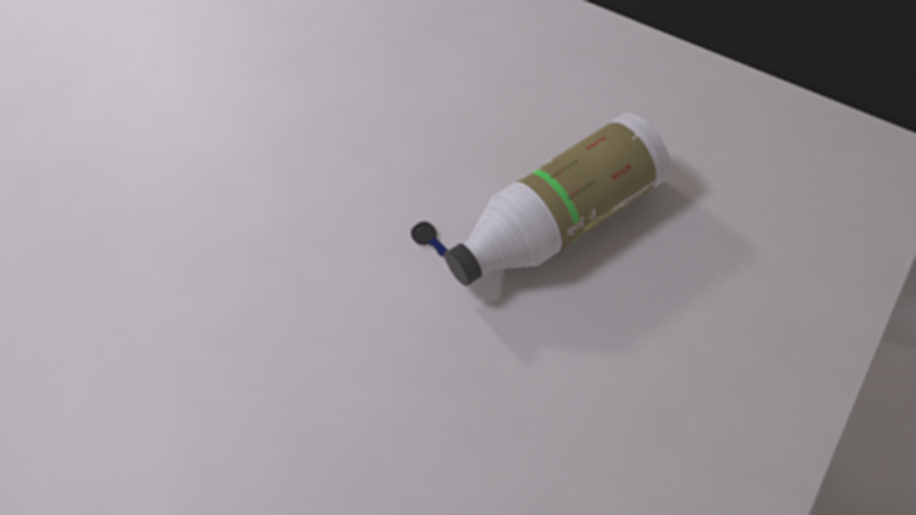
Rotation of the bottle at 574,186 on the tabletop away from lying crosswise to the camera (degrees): 36
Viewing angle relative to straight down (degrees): 31
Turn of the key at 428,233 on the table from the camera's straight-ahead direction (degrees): 39
